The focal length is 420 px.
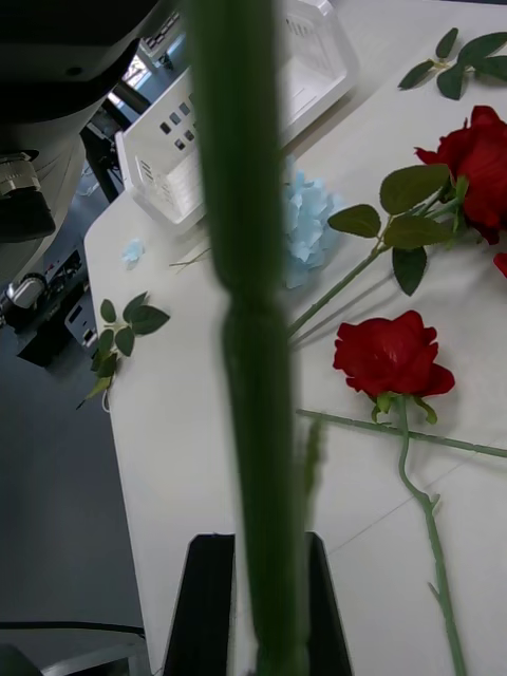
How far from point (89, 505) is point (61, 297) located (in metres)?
1.216

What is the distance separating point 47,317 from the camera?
2.366 m

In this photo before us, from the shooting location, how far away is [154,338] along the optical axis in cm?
60.8

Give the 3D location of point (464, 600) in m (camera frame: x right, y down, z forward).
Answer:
(0.139, 0.169, 0.265)

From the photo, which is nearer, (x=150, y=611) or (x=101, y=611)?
(x=150, y=611)

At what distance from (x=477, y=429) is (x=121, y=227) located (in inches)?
30.31

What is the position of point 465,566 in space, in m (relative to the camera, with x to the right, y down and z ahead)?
(0.144, 0.151, 0.273)

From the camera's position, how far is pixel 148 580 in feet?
1.365

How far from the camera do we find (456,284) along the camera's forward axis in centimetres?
37.1

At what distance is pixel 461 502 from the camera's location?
29.1cm

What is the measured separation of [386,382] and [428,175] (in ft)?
0.513

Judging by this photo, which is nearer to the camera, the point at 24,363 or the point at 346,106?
the point at 346,106

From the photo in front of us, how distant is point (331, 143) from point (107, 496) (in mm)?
1564

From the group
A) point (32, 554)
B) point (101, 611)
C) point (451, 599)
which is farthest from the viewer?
point (32, 554)

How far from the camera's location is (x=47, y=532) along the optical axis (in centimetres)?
176.2

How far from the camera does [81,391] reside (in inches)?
83.92

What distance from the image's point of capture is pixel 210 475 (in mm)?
431
